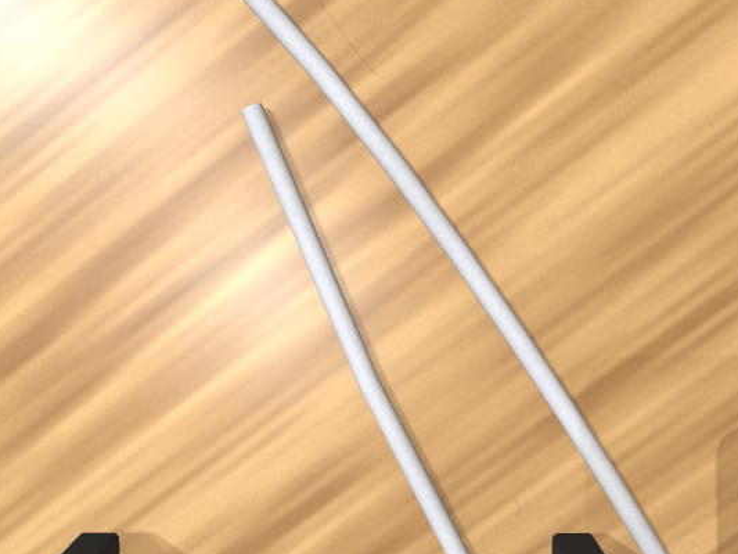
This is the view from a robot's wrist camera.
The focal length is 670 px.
**Looking at this photo, what's the depth of pixel (87, 184), in millimetres?**
132

**Distance of pixel (724, 241) from the lens, in millimetres?**
130

**Please tell me the depth of pixel (247, 510) as seen from the camera. Answer in millimetres.**
135

**Find the real distance, not the image one, between pixel (569, 413) and pixel (500, 488). Answer in millimetres.**
21

**So how far away from us is pixel (500, 488) in this picture, in millimetres?**
134

**how far pixel (247, 510) from pixel (186, 234)
Answer in millimetres.**
57

